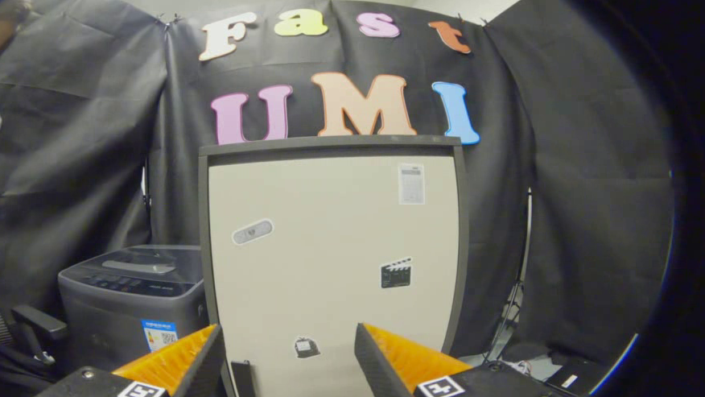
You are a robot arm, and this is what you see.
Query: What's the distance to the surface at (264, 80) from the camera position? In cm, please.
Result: 80.8 centimetres
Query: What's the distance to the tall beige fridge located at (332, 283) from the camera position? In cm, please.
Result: 36.2 centimetres
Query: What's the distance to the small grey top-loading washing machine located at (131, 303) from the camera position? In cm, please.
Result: 31.4 centimetres
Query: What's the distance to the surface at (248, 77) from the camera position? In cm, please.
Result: 80.5 centimetres
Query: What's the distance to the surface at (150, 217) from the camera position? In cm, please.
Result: 72.9 centimetres
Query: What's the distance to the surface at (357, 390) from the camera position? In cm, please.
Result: 35.1 centimetres
